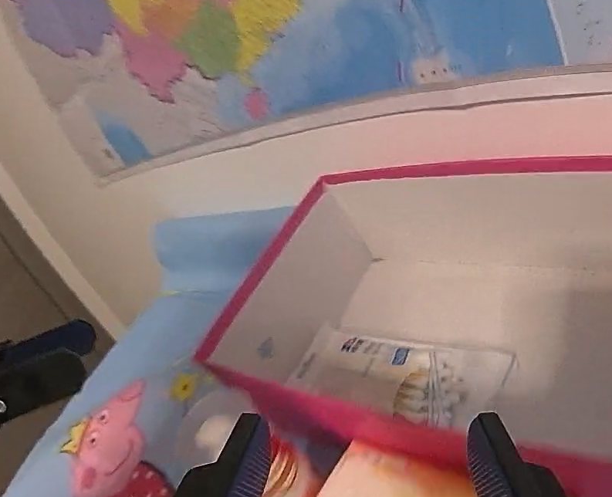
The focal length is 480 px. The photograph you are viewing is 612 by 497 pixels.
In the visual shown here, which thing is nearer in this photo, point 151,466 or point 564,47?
point 564,47

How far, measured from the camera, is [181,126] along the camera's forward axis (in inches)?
20.73

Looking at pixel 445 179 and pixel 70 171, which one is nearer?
pixel 445 179

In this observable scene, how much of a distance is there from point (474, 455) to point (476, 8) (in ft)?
0.844

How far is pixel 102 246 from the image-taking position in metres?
1.061

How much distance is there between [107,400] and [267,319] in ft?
0.881

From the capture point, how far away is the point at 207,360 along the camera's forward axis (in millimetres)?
300

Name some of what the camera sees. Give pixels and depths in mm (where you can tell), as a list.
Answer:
- box (600, 481): 134 mm
- flat clear packet (407, 373)

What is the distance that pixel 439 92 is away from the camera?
30.9 cm

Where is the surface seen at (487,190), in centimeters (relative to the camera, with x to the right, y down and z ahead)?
(11.7, -4.0, 29.3)

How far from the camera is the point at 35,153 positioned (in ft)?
3.107

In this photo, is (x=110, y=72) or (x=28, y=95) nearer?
(x=110, y=72)

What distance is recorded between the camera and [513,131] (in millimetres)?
294

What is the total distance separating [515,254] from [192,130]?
0.371m

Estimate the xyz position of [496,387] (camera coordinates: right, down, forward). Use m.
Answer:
(0.112, 0.082, 0.257)

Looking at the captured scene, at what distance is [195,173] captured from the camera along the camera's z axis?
1.893 feet

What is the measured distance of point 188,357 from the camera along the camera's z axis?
0.470 meters

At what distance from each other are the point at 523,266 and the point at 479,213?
0.054 meters
